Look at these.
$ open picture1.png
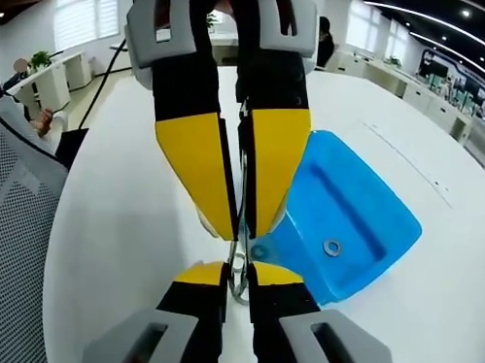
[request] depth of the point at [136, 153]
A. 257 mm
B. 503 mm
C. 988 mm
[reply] A.
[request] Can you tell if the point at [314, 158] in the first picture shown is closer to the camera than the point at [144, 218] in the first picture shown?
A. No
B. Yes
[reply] A.
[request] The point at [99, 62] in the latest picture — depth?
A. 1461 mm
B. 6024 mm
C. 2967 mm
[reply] C.
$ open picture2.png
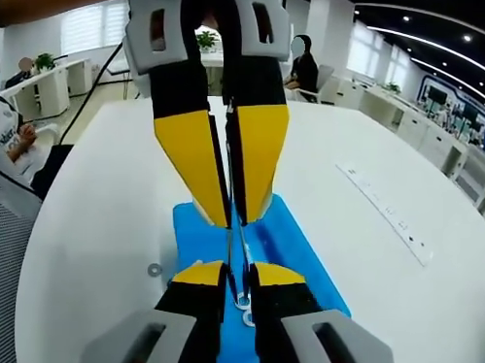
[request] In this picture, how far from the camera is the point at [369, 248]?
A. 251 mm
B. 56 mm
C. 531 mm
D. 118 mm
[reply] A.
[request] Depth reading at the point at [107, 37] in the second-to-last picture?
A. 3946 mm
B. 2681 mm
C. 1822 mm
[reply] B.
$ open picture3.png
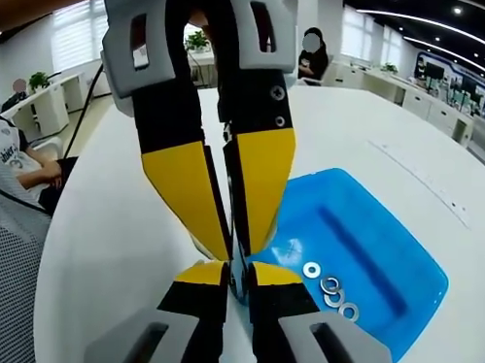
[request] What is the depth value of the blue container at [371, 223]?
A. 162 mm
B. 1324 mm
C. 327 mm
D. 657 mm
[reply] A.
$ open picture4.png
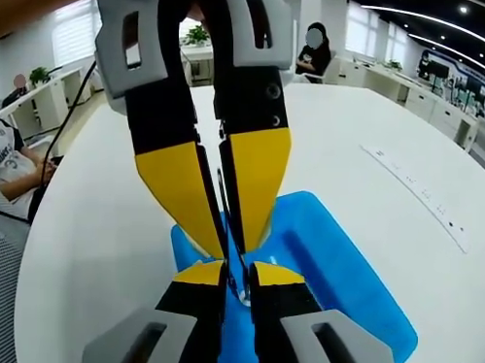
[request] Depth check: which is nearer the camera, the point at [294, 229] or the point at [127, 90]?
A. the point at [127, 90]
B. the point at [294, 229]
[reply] A.
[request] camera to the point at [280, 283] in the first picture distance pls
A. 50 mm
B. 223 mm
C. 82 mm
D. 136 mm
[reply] C.
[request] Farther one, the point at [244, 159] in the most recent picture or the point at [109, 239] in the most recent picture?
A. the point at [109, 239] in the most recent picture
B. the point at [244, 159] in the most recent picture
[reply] A.
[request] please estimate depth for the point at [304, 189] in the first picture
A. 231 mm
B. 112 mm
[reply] A.
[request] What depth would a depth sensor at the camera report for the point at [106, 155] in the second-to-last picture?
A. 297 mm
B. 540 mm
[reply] A.
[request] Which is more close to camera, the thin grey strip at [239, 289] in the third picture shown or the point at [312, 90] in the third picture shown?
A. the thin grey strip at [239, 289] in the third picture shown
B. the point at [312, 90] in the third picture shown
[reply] A.
